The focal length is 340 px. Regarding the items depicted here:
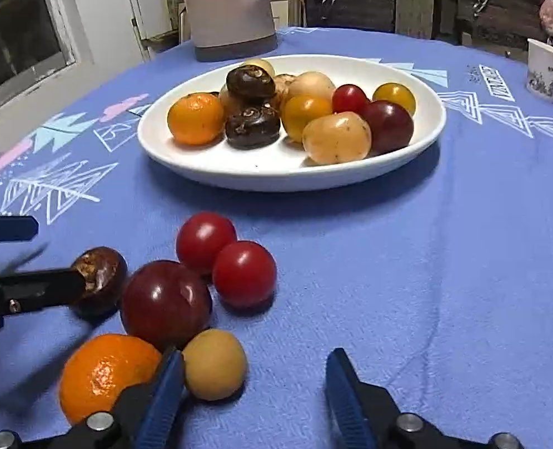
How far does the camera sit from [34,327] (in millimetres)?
157

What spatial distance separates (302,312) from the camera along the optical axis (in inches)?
6.07

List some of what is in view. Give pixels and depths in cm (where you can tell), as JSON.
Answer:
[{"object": "small tan fruit", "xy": [215, 364], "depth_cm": 11.6}, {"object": "paper cup", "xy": [547, 63]}, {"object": "white plate", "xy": [432, 132], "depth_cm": 20.6}, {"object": "dark brown fruit", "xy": [101, 277], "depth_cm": 15.8}, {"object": "dark red plum", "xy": [166, 304], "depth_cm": 12.5}]

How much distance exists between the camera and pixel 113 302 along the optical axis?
0.16 metres

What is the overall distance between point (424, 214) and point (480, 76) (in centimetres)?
39.0

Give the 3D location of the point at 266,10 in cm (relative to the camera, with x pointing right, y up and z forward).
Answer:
(-1.1, 38.9, 53.1)

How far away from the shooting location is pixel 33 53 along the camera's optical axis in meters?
1.06

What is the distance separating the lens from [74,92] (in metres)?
1.21

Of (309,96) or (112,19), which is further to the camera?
(112,19)

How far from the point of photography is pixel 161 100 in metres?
0.31

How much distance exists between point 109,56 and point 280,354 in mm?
1621

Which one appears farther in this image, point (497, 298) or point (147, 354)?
point (497, 298)

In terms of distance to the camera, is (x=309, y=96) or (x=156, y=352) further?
(x=309, y=96)

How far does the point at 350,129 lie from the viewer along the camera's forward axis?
19.9 cm

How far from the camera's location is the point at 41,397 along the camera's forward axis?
12.3cm

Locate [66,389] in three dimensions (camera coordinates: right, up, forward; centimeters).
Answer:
(-7.6, -5.8, 9.6)

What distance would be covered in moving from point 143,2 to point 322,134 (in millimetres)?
1672

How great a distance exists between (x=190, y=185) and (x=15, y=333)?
15.9 cm
